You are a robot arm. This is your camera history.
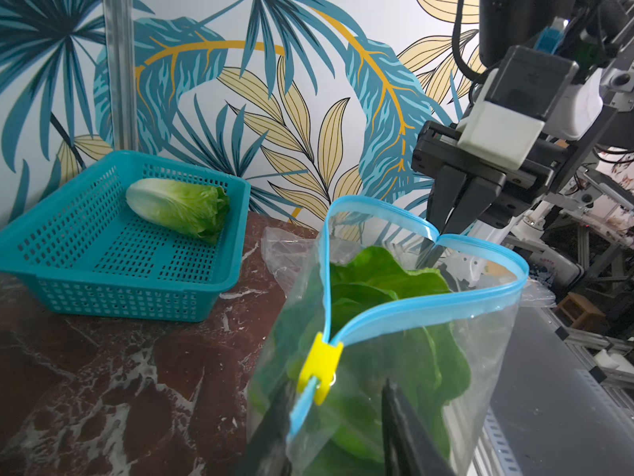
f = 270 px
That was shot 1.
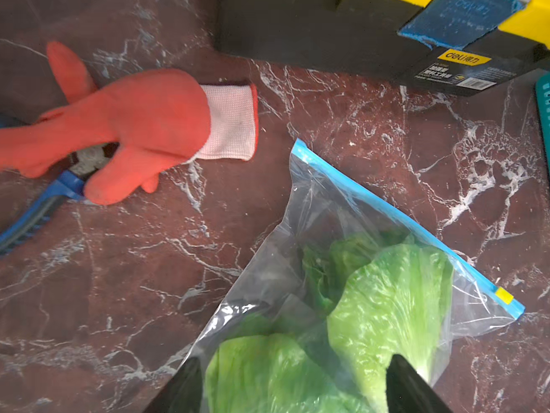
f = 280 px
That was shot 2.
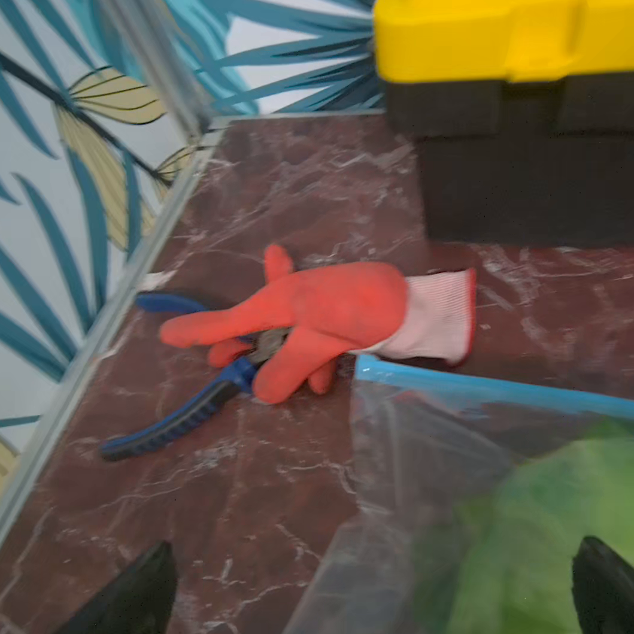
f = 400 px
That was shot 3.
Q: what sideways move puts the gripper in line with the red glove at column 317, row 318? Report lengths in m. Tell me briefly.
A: 0.036 m left.
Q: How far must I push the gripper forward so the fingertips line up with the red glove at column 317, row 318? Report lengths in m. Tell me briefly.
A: Approximately 0.168 m.
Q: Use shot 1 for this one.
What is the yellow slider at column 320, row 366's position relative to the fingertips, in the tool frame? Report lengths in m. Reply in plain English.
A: To get to the yellow slider at column 320, row 366: 0.006 m left, 0.018 m up and 0.006 m back.
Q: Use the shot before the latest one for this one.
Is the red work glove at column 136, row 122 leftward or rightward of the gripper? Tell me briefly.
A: left
